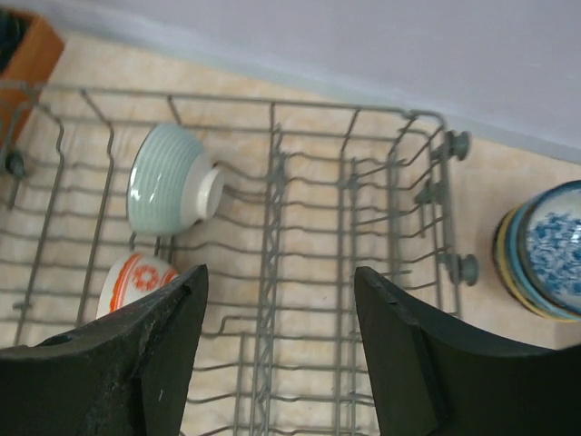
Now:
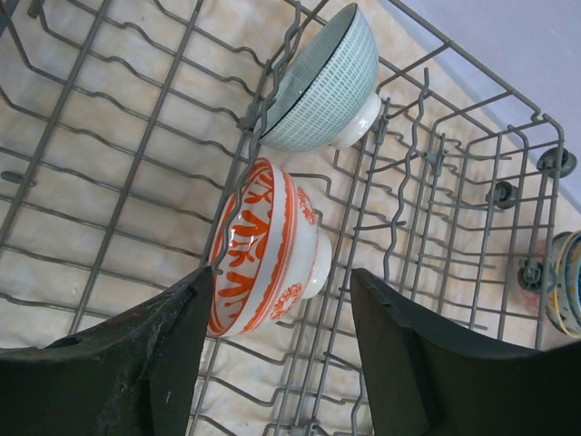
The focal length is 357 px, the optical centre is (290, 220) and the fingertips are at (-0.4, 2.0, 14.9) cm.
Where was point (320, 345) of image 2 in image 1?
[265, 382]
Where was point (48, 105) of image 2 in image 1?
[32, 255]
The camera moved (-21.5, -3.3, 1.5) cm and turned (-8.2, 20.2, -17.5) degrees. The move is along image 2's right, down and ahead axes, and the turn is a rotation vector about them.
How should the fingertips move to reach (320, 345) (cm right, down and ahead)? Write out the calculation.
In image 1: (265, 382)
Lens distortion: small
With the camera's turn undone = (265, 382) rotated by (8.2, -20.2, 17.5) degrees = (91, 303)
Disparity in x = 91 - 320 = -229 px
Pixels from centre = 91 - 290 = -199 px
Depth = (focal length * move right - pixels from centre * move ahead) / disparity = (357 * (-21.5) - (-199) * 1.5) / (-229) = (-7675.5 - (-298.5)) / (-229) = -7377 / (-229) = 32.2 cm
Right of the camera = (x - centre x) * depth / focal length = (320 - 290) * 32.2 / 357 = 2.7 cm
Down from the camera = (y - centre y) * depth / focal length = (345 - 220) * 32.2 / 357 = 11.3 cm
From the fingertips = (right, down, depth) - fingertips = (2.7, 11.3, 32.2) - (-0.4, 2.0, 14.9) = (3.1, 9.3, 17.3) cm
Between the fingers? no
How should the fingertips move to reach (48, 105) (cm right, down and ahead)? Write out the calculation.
In image 1: (32, 255)
Lens distortion: small
With the camera's turn undone = (32, 255) rotated by (8.2, -20.2, 17.5) degrees = (-234, 66)
Disparity in x = -234 - 48 = -282 px
Pixels from centre = -234 - 290 = -524 px
Depth = (focal length * move right - pixels from centre * move ahead) / disparity = (357 * (-21.5) - (-524) * 1.5) / (-282) = (-7675.5 - (-786)) / (-282) = -6889.5 / (-282) = 24.4 cm
Right of the camera ~ -16.8 cm
Down from the camera ~ -8.0 cm
From the fingertips = (right, down, depth) - fingertips = (-16.8, -8.0, 24.4) - (-0.4, 2.0, 14.9) = (-16.4, -10.0, 9.5) cm
Between the fingers? no
